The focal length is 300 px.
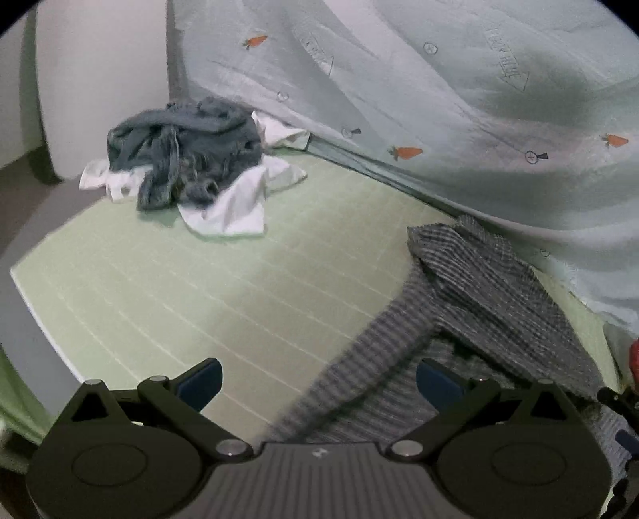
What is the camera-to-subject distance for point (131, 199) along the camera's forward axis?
472 mm

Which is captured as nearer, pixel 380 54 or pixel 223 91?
pixel 380 54

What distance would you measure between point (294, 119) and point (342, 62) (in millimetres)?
195

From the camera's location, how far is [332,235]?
0.497 m

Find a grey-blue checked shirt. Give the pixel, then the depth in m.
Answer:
(491, 303), 0.397 m

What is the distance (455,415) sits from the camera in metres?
0.073

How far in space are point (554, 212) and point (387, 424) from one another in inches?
22.41

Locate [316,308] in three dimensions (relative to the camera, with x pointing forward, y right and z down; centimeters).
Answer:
(38.8, -0.2, 2.3)

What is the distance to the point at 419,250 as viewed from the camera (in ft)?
1.512

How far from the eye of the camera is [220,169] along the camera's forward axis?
51.1 centimetres

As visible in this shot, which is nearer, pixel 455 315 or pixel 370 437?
pixel 370 437

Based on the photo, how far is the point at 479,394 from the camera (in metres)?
0.083

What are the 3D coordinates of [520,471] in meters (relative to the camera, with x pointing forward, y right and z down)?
(0.044, 0.043, 0.039)

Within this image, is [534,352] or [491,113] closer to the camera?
[534,352]

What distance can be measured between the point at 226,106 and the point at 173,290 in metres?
0.409

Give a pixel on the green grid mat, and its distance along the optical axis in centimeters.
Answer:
[167, 287], 36.3 centimeters

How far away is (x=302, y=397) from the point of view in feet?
0.995

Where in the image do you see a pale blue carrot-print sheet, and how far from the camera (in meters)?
[439, 100], 0.476 meters

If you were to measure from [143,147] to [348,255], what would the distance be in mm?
447

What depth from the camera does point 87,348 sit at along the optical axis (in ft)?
0.902
